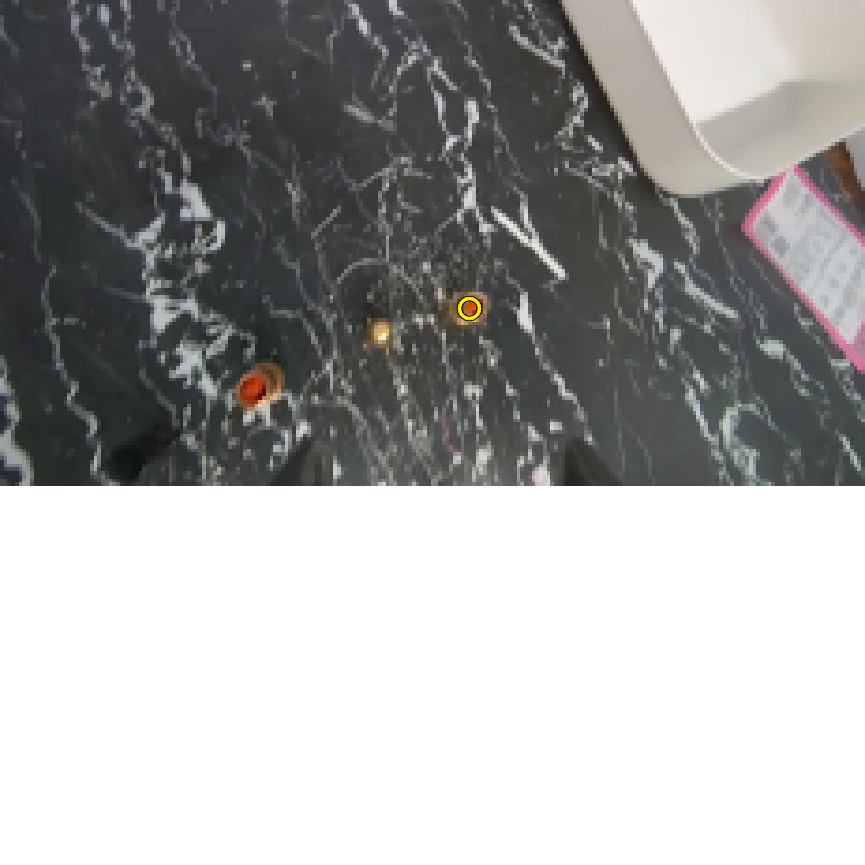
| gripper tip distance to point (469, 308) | 18.0 centimetres. |
